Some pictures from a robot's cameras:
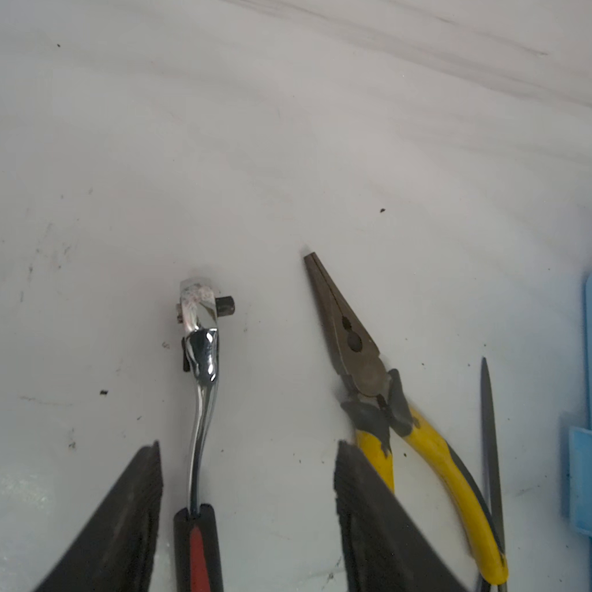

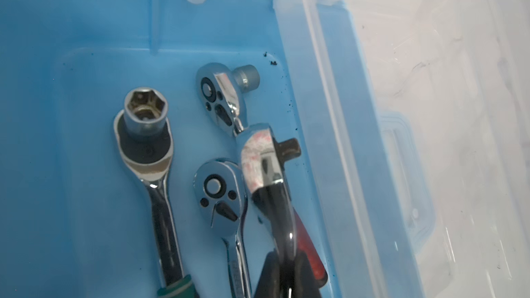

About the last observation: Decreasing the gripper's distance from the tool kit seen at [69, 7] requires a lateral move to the left.
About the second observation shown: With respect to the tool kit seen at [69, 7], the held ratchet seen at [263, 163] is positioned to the right in the frame.
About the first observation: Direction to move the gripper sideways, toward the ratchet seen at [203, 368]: left.
